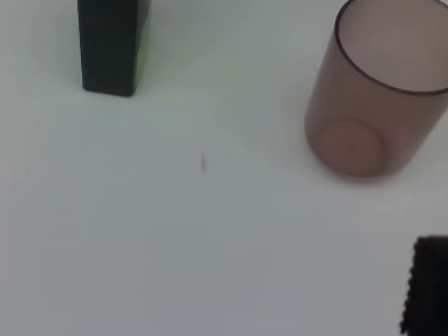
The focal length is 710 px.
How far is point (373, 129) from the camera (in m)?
0.37
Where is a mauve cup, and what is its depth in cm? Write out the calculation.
Position in the image: (400, 59)
Endpoints: (320, 160), (436, 0)
Size in pixels = √((436 - 320)² + (160 - 0)²) = 198 px
Physical size ≈ 10.8 cm
Distance from the camera = focal length · physical size / size in pixels = 710 · 10.8 / 198 = 38.7 cm
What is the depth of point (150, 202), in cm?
40.2
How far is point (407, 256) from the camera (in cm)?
38.6
